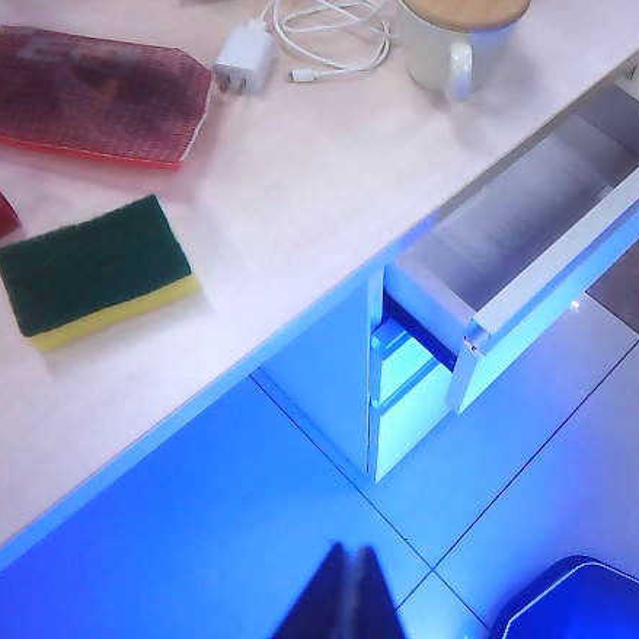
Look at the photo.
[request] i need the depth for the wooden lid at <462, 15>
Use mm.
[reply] Somewhere near 485 mm.
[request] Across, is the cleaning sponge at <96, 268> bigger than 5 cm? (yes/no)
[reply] yes
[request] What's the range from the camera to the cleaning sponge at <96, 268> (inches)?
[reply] 16.2 in.
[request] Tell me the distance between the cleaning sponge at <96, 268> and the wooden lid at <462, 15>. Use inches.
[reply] Best guess: 12.1 in.
